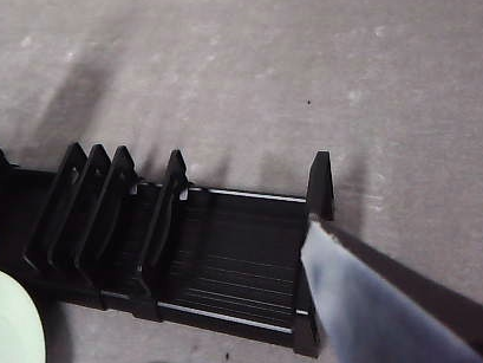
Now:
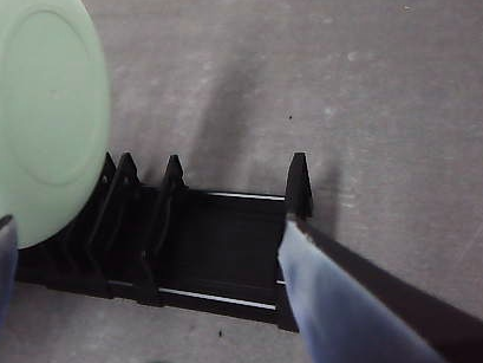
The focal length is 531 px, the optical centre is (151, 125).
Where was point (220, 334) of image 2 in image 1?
[227, 356]
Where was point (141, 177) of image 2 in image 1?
[139, 171]
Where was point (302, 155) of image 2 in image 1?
[326, 153]
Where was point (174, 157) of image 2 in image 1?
[176, 152]
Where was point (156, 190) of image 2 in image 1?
[156, 186]
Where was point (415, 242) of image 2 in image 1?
[453, 255]
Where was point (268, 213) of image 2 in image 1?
[284, 216]
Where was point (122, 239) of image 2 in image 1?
[117, 243]
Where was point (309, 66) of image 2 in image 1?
[331, 43]
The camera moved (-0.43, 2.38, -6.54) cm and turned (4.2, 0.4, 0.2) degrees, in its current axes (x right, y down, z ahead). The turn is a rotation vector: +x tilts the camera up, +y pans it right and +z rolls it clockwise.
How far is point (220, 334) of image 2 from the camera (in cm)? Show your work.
In image 1: (227, 356)
Lens distortion: small
Without the rotation = (227, 356) rotated by (-4.2, -0.4, -0.2) degrees = (227, 403)
Shift in y = 403 - 334 = 69 px
Pixels from centre = 403 - 125 = 278 px
Depth = (focal length × move down - pixels from centre × move ahead) / shift = (531 × 2.38 - 278 × (-6.54)) / 69 = (1263.78 - (-1818.12)) / 69 = 3081.9 / 69 = 44.7 cm
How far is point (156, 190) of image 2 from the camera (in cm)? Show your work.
In image 1: (156, 186)
Lens distortion: small
Without the rotation = (156, 186) rotated by (-4.2, -0.4, -0.2) degrees = (153, 226)
Shift in y = 226 - 190 = 36 px
Pixels from centre = 226 - 125 = 101 px
Depth = (focal length × move down - pixels from centre × move ahead) / shift = (531 × 2.38 - 101 × (-6.54)) / 36 = (1263.78 - (-660.54)) / 36 = 1924.32 / 36 = 53.5 cm
